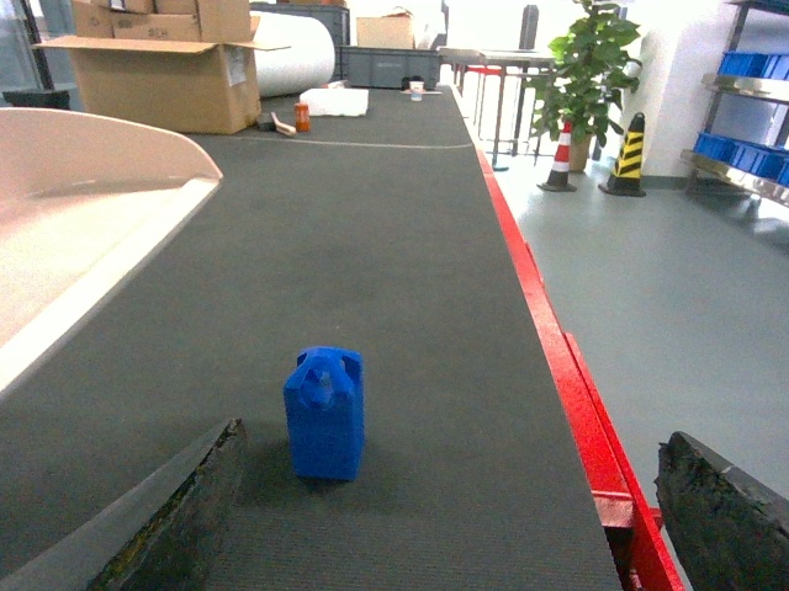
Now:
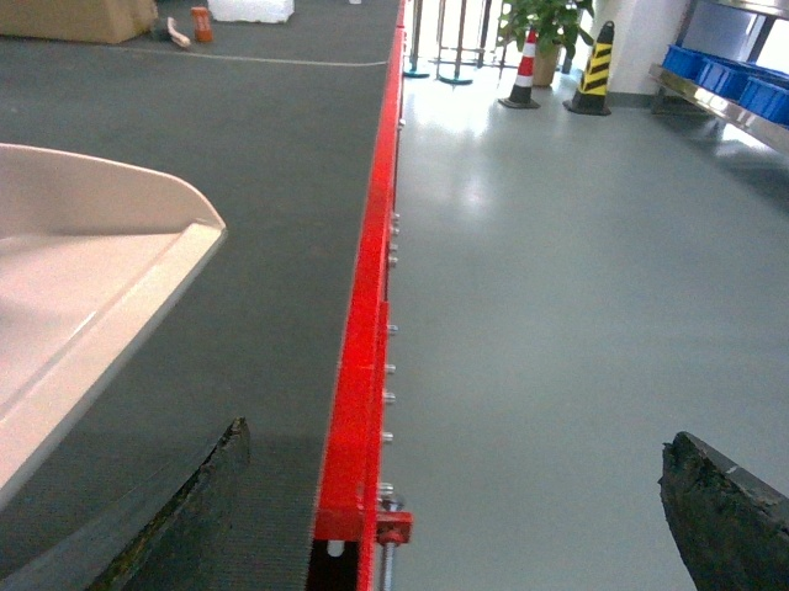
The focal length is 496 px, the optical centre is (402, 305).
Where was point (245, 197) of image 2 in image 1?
[393, 248]
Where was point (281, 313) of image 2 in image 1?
[468, 335]
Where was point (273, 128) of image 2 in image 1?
[392, 196]
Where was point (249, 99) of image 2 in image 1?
[361, 174]
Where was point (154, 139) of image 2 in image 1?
[294, 205]
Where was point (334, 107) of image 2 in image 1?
[437, 180]
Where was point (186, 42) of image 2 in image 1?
[293, 131]
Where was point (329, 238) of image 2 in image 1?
[480, 279]
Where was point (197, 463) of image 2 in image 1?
on the gripper
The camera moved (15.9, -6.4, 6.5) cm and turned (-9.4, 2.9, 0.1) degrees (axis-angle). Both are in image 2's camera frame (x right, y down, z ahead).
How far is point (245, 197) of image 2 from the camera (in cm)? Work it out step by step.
In image 1: (393, 248)
Lens distortion: small
Without the rotation = (393, 248) rotated by (9.4, -2.9, -0.1) degrees = (367, 163)
Disparity in x = 367 - 245 = 122 px
Pixels from centre = 367 - 402 = -35 px
Depth = (focal length * move right - pixels from centre * move ahead) / disparity = (496 * 15.9 - (-35) * 6.5) / 122 = (7886.4 - (-227.5)) / 122 = 8113.9 / 122 = 66.5 cm
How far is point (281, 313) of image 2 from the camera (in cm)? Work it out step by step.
In image 1: (468, 335)
Lens distortion: small
Without the rotation = (468, 335) rotated by (9.4, -2.9, -0.1) degrees = (443, 253)
Disparity in x = 443 - 281 = 162 px
Pixels from centre = 443 - 402 = 41 px
Depth = (focal length * move right - pixels from centre * move ahead) / disparity = (496 * 15.9 - 41 * 6.5) / 162 = (7886.4 - 266.5) / 162 = 7619.9 / 162 = 47.0 cm
